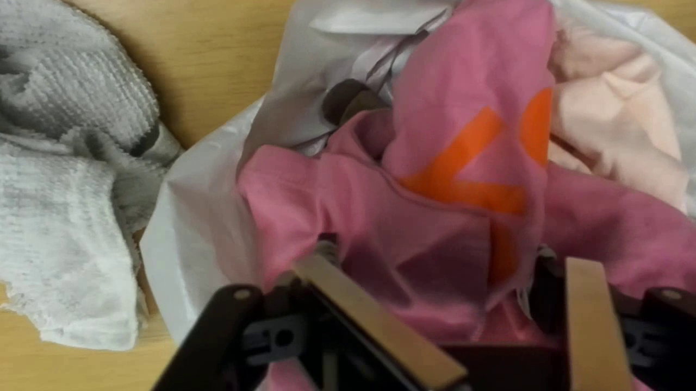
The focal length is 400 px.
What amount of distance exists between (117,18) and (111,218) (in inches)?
4.78

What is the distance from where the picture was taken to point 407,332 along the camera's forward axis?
8.7 cm

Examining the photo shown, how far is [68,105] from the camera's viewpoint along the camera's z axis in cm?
23.0

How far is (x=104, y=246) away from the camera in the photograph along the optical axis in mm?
235

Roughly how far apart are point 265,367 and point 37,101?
21.4 cm

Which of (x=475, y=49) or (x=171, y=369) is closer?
(x=171, y=369)

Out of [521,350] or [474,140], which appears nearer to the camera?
[521,350]

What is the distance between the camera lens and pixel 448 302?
0.425 feet

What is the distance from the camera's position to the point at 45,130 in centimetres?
23.1

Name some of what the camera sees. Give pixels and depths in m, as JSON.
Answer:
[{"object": "peach cloth", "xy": [614, 108], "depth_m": 0.173}]

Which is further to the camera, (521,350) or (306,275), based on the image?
(306,275)

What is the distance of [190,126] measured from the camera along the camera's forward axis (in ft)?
0.860

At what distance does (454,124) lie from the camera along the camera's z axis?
0.142 meters

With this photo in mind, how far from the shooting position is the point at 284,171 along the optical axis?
0.168m

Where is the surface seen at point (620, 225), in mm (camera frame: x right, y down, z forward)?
(97, 10, 143)

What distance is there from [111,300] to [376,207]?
217 millimetres

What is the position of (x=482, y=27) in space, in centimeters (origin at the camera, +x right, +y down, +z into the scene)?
(4.9, -6.3, 14.6)

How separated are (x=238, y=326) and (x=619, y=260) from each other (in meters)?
0.126
